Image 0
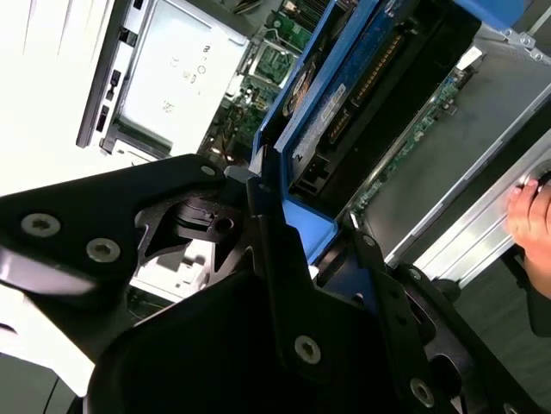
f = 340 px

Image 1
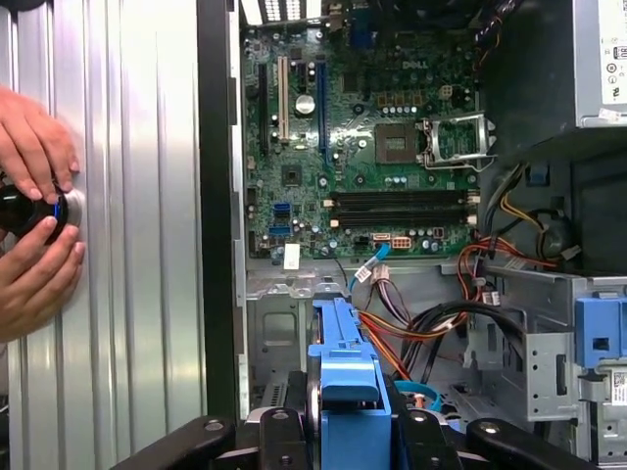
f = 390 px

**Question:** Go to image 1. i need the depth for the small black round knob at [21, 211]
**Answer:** 37.4 centimeters

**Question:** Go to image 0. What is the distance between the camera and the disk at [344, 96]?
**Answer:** 12.4 centimeters

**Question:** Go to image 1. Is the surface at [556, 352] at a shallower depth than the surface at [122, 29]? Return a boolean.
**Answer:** true

